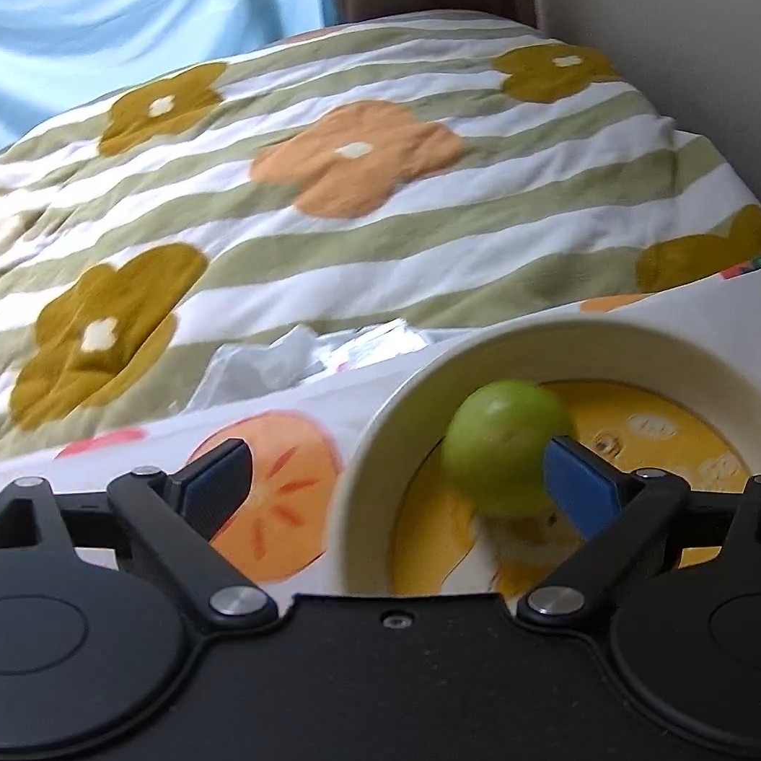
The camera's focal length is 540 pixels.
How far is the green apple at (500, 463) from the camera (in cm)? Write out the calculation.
Real size ~ 5.3 cm
Edge pixels: (484, 515), (527, 381)
Apparent size = sqrt((527 - 484)**2 + (515 - 381)**2) = 141 px
Distance from the camera = focal length * real size / apparent size = 540 * 5.3 / 141 = 20.3 cm
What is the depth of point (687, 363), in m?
0.219
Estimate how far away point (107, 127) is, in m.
0.907
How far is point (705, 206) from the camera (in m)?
0.562
